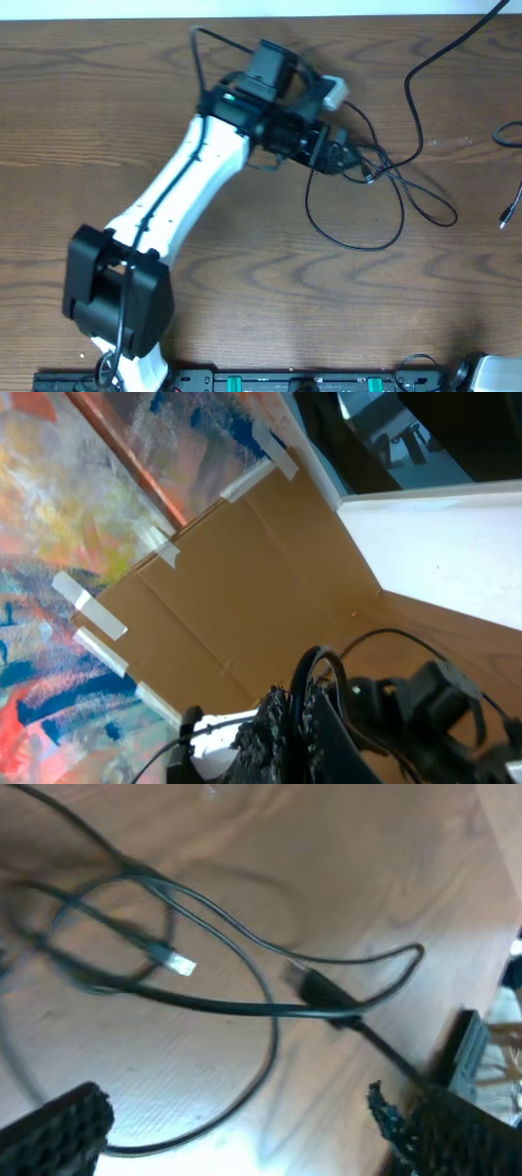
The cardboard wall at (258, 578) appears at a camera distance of 114.1 centimetres.
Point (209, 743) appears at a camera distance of 41.6 centimetres.
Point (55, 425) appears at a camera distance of 90.1 centimetres.
